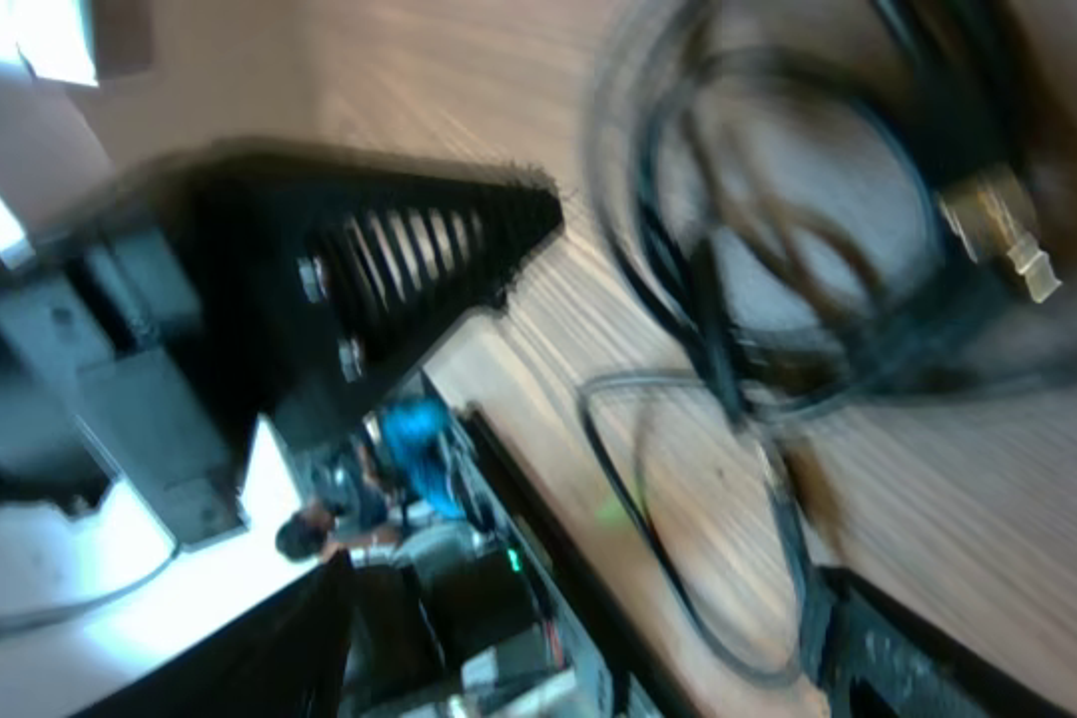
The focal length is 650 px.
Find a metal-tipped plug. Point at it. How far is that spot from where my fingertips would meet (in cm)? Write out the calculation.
Where the fingertips would meet: at (586, 594), depth ~ 9.5 cm
Metal-tipped plug: at (986, 206), depth ~ 12.1 cm
Ahead = object depth - fingertip depth = 12.1 - 9.5 = 2.6 cm
Right of the fingertips ~ 7.5 cm
Down from the fingertips ~ -6.3 cm
Total distance = sqrt(ahead**2 + right**2 + down**2) = sqrt(2.6**2 + 7.5**2 + (-6.3)**2) = 10.1 cm
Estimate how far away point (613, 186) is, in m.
0.23
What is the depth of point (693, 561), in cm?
27.6
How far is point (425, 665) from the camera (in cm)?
35.7
